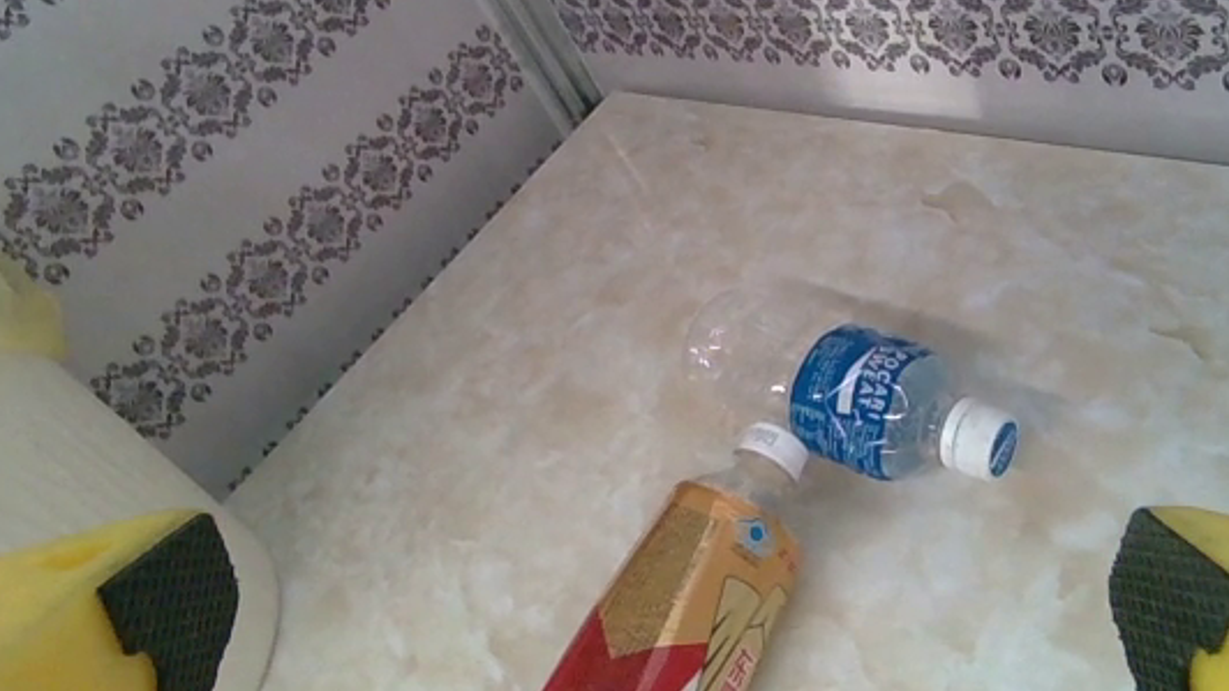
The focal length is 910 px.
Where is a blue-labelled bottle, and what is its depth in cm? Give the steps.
Pixel: (867, 396)
Endpoints: (822, 454), (881, 331)
Size in the image = sqrt((881 - 822)^2 + (454 - 331)^2) = 136 px
True size ≈ 6.1 cm
Depth = focal length * true size / size in the image = 910 * 6.1 / 136 = 40.8 cm
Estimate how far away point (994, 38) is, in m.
0.525
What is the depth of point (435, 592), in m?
0.491
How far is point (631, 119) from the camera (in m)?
0.765
